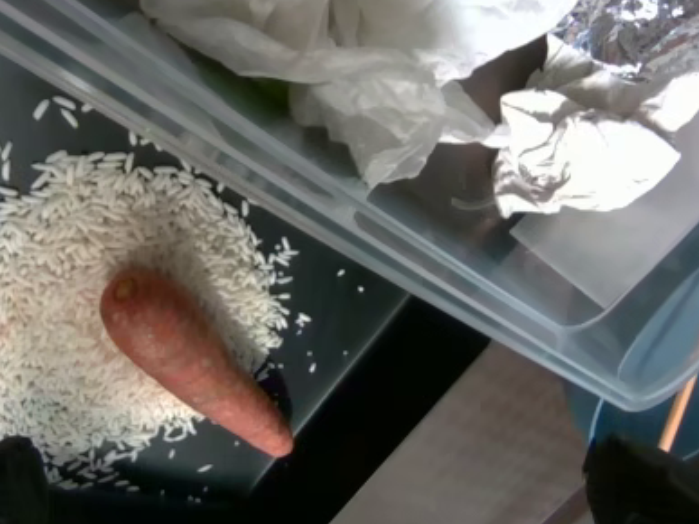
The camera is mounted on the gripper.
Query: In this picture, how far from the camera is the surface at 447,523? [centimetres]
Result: ~40.8 cm
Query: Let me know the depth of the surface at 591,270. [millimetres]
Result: ~233 mm
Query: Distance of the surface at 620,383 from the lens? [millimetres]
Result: ~195 mm
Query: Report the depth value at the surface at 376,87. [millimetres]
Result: ~153 mm
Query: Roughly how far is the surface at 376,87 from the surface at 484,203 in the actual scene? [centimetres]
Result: ~11.2 cm
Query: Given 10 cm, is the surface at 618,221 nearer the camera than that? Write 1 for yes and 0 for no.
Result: 0
